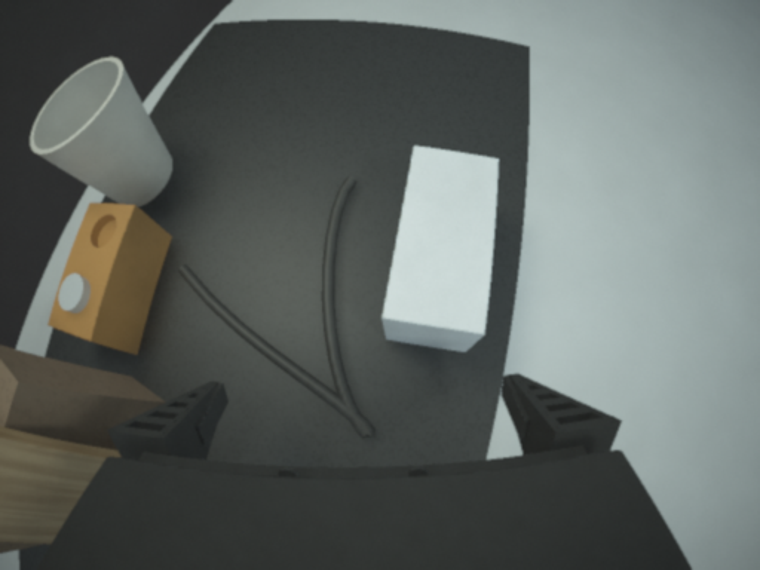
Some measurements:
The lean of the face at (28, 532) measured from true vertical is 16°.
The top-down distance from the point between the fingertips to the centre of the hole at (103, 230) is 7 inches.
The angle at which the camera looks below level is 72°.
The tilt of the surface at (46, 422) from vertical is 0°.
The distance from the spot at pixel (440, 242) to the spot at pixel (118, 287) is 7 inches.
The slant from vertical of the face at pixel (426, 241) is 90°.
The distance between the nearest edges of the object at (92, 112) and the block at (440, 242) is 6 inches.
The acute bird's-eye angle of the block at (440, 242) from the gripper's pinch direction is 78°.
